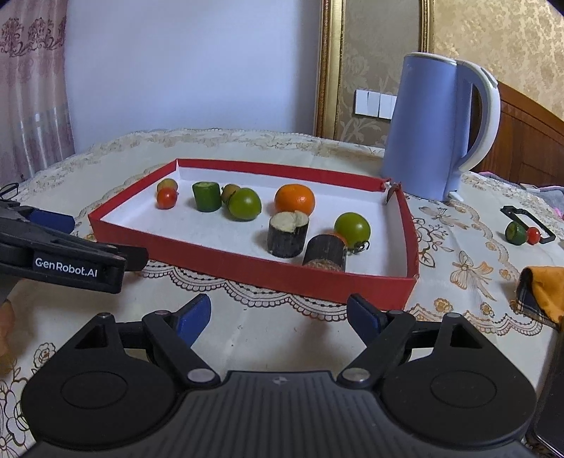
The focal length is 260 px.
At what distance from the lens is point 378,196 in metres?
0.321

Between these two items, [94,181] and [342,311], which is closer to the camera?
[342,311]

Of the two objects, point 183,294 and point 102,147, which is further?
point 102,147

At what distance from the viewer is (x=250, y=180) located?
0.356 metres

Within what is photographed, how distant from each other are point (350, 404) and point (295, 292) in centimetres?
14.8

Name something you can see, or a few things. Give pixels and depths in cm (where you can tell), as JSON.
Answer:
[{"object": "red tray", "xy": [282, 278], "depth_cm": 18.7}, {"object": "orange cloth", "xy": [543, 292]}, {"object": "red tomato", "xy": [166, 198], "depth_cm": 29.3}, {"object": "blue kettle", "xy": [437, 123], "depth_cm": 30.9}]

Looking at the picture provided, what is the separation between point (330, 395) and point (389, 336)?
0.033m

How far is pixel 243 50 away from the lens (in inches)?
31.43

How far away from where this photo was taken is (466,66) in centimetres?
23.9

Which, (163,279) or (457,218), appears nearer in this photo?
(163,279)

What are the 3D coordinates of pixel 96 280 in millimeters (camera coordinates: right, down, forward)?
(-88, 22, 103)

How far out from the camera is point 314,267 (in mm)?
181

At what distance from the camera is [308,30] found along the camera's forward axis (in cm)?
73.8

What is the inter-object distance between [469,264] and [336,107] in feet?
2.438

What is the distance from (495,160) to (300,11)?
929 millimetres

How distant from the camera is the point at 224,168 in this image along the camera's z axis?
0.360 metres

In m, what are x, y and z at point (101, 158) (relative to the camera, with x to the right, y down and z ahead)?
(-0.437, -0.190, 0.522)

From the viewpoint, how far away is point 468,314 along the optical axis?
0.173m
